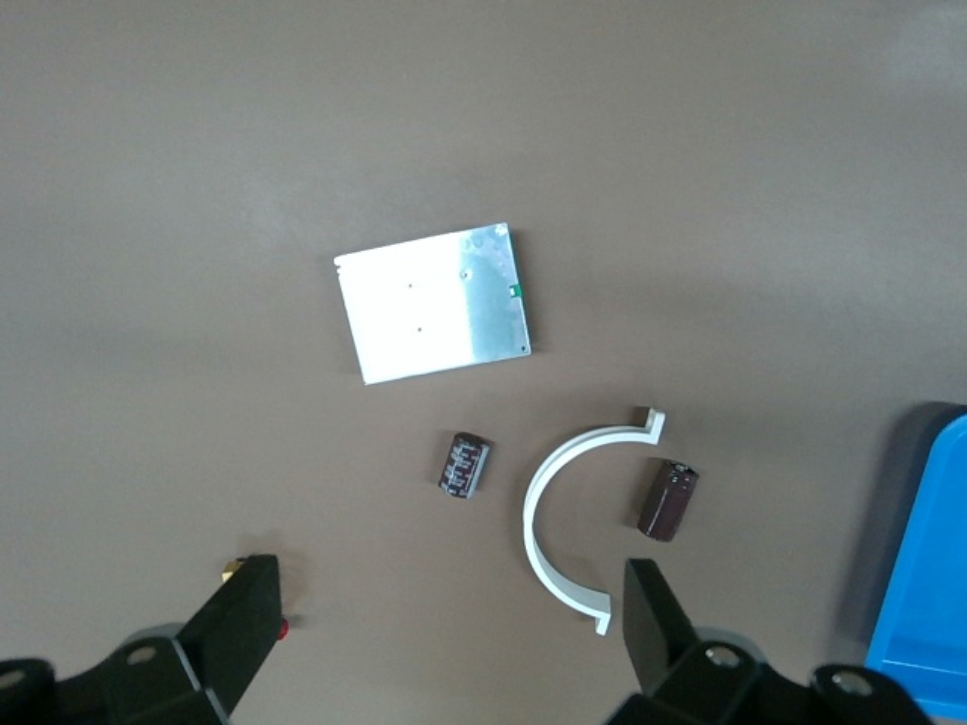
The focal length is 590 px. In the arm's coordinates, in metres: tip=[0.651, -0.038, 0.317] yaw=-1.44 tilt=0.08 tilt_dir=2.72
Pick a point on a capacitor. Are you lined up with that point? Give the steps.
Capacitor: at (466, 464)
Spot straight below the gripper: (493, 382)
Gap right in the picture: about -0.022 m
Gap up in the picture: about -0.062 m
Picture right, in the arm's axes = (cos(yaw), sin(yaw)) = (cos(-1.44), sin(-1.44)) = (0.130, -0.991)
Picture up, in the arm's axes = (-sin(yaw), cos(yaw)) = (0.991, 0.130)
Move = gap right * picture right + gap up * picture up = -0.022 * (0.130, -0.991) + (-0.062) * (0.991, 0.130) = (-0.064, 0.014) m
New position = tip + move = (0.651, -0.038) + (-0.064, 0.014) = (0.587, -0.024) m
Distance to move = sqrt((-0.064)^2 + 0.014^2) = 0.066 m
Lined up (within 0.02 m)? 0.066 >= 0.02, so no
